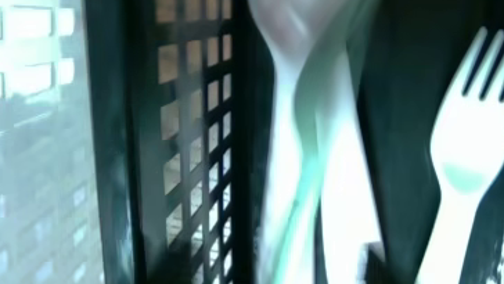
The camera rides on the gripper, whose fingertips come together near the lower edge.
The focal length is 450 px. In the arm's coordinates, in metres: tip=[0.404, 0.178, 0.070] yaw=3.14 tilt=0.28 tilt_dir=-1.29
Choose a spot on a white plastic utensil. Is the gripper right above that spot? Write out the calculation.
White plastic utensil: at (475, 125)
Where the gripper would land: (292, 172)
Error right in the image ≈ 0.063 m
Error up in the image ≈ 0.020 m
Image right, in the arm's axes = (cos(yaw), sin(yaw)) = (cos(3.14), sin(3.14)) = (-1.000, 0.002)
Image up, in the arm's axes = (-sin(yaw), cos(yaw)) = (-0.002, -1.000)
Move = error right · image right + error up · image up = 0.063 · (-1.000, 0.002) + 0.020 · (-0.002, -1.000) = (-0.063, -0.020) m
Target = tip + move = (0.404, 0.178) + (-0.063, -0.020) = (0.341, 0.158) m
Distance to move = √((-0.063)² + (-0.020)²) = 0.066 m
Lined up (within 0.02 m)? 0.066 ≥ 0.02, so no
